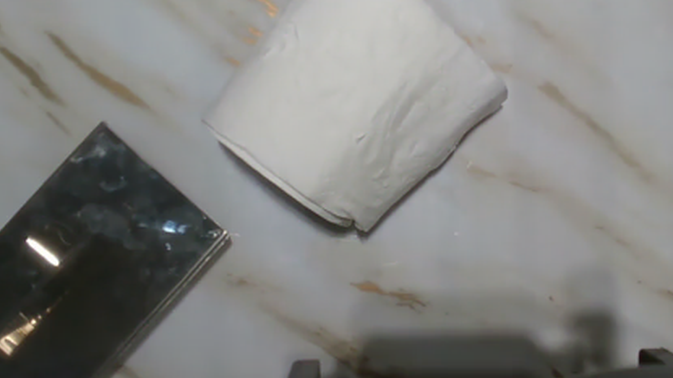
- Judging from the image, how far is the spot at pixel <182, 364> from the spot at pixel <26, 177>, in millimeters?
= 141
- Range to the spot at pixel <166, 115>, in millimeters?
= 431
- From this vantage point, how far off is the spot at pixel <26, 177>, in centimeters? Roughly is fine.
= 43
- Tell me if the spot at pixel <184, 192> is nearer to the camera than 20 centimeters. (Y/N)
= N
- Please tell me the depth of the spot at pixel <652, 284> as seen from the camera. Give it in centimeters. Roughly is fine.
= 42
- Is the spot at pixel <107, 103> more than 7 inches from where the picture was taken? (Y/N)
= Y
